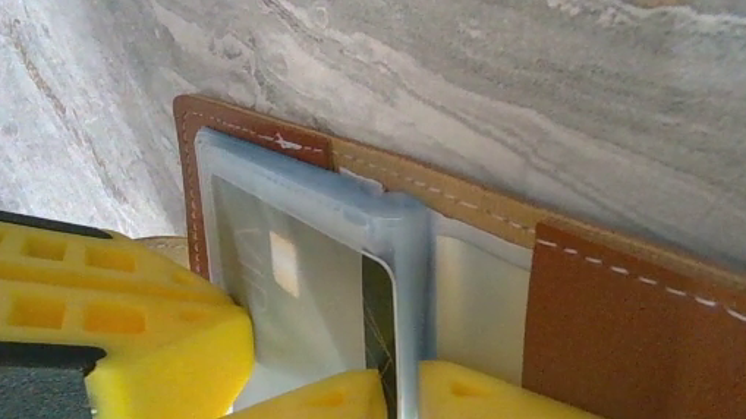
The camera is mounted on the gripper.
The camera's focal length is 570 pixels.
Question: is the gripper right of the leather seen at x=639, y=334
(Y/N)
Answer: N

